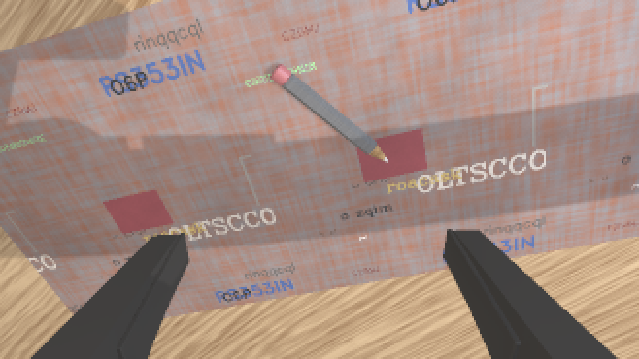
1. Does the pencil lie closer than 7 inches to the tips of the claw? Write 1 for yes and 0 for no.
1
2. At what distance from the camera does the spot at pixel 476,4 appear, in inches?
7.6
3. How far should you strafe to line up with the spot at pixel 476,4, in inches? Count left as positive.
-3.4
4. Looking at the wrist camera feed, what's the up/down separation between the spot at pixel 476,4 and the gripper's pointing line, in inches? Count up as positive.
+2.6
